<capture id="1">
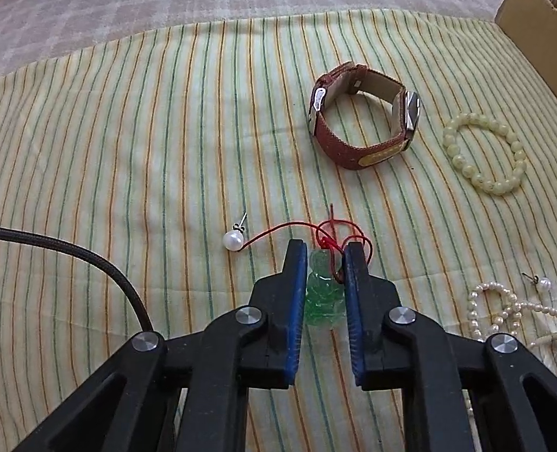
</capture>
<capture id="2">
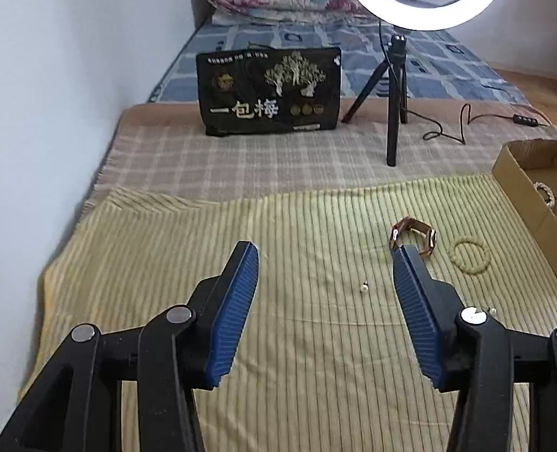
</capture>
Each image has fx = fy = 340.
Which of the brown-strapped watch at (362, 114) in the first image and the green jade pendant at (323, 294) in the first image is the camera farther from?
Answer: the brown-strapped watch
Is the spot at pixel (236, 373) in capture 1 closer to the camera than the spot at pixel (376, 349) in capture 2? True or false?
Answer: true
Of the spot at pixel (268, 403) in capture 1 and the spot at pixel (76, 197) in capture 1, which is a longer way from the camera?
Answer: the spot at pixel (76, 197) in capture 1
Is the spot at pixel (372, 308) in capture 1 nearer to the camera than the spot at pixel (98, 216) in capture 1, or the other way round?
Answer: the spot at pixel (372, 308) in capture 1
